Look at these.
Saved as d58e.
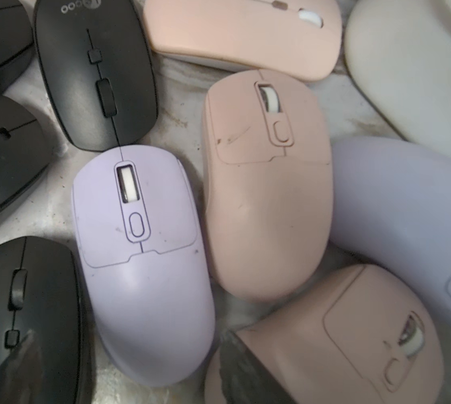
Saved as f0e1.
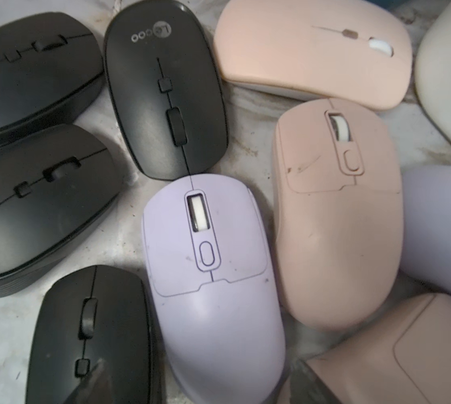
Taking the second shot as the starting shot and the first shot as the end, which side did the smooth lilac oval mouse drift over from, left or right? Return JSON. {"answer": "right"}
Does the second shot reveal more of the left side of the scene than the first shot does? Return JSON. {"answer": "yes"}
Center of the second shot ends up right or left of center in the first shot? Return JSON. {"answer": "left"}
